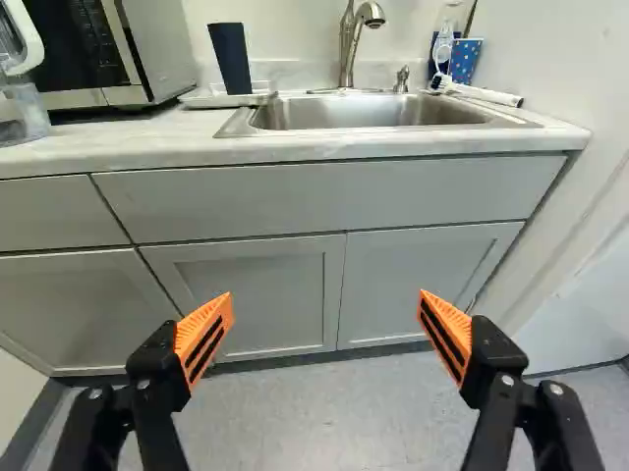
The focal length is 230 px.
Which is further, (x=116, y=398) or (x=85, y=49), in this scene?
(x=85, y=49)

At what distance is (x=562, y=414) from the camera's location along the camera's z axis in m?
0.089

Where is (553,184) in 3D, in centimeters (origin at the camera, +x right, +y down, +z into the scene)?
(51.9, -13.6, 52.1)

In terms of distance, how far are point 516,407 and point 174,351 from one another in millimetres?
154

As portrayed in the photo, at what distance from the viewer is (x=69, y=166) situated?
1.223 ft

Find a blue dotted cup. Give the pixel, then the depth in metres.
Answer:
[466,62], 0.741 metres

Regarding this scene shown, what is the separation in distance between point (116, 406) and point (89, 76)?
637 millimetres

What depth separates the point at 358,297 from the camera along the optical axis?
71.1 cm

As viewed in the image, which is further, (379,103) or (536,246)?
(379,103)

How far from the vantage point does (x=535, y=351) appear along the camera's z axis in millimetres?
751

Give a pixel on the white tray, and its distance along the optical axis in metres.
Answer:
(206,99), 0.568 metres

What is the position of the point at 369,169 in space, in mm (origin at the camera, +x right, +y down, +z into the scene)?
(85, -143, 443)

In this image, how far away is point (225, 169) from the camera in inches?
15.99

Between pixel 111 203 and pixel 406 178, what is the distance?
1.813 feet

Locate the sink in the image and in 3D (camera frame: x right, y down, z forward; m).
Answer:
[354,114], at (0.101, -0.431, 0.773)

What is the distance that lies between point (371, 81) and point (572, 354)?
1193 millimetres

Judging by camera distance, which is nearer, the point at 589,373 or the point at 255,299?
the point at 255,299

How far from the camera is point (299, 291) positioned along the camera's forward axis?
67.1 centimetres

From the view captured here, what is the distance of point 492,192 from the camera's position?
1.702 ft

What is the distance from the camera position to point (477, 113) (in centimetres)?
54.8
